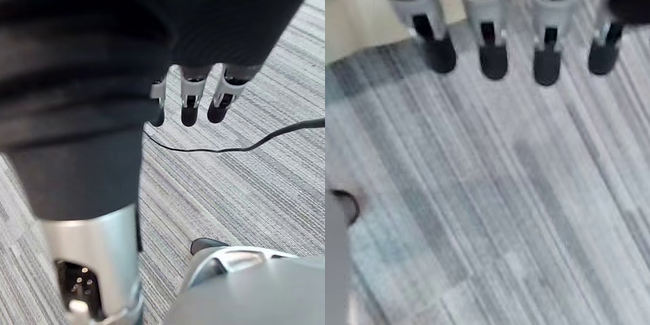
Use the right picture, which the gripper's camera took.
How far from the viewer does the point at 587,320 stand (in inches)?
26.03

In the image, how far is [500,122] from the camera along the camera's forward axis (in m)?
0.661

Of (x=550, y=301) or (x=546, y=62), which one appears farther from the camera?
(x=550, y=301)

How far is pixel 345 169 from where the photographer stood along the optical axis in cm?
60.7

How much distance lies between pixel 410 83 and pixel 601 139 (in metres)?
0.376

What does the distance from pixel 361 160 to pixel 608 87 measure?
0.483 m

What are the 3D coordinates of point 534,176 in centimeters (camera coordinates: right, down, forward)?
(8.7, 2.7, 66.4)

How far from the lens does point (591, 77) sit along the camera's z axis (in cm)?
70.3

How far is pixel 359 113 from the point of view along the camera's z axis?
616mm

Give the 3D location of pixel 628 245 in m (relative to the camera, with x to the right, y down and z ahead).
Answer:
(0.280, 0.167, 0.688)

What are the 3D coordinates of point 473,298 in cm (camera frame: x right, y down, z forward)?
(-2.1, 22.9, 62.9)

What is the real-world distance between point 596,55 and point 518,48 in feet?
1.739

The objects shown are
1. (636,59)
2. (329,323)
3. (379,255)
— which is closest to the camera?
(329,323)

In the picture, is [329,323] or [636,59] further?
[636,59]

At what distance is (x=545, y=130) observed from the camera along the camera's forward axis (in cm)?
67.6

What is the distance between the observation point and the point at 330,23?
1.298 ft

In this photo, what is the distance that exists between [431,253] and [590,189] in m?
0.311

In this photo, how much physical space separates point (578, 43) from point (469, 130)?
0.949 ft

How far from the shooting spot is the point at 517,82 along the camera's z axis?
67.3 cm

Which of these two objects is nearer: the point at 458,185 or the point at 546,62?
the point at 546,62

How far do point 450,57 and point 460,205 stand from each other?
0.458m

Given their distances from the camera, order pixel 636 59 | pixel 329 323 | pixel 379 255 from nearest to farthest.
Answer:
1. pixel 329 323
2. pixel 379 255
3. pixel 636 59

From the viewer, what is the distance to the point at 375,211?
0.611 meters
